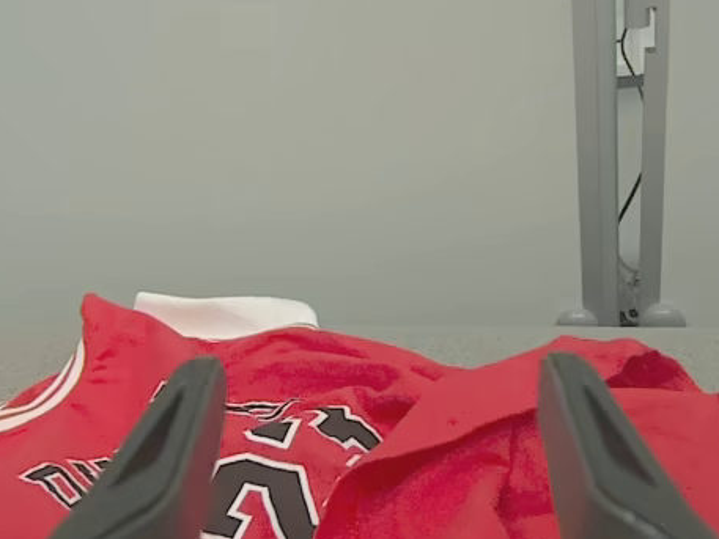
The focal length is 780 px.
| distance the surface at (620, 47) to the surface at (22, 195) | 60.5 cm. |
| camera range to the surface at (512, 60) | 65.3 cm. |
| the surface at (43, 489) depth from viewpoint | 28.1 cm. |
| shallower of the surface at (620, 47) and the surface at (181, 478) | The surface at (181, 478). |
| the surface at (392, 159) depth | 71.1 cm. |
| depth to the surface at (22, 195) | 82.6 cm. |
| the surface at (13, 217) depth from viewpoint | 84.2 cm. |
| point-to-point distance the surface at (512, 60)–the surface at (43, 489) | 51.1 cm. |
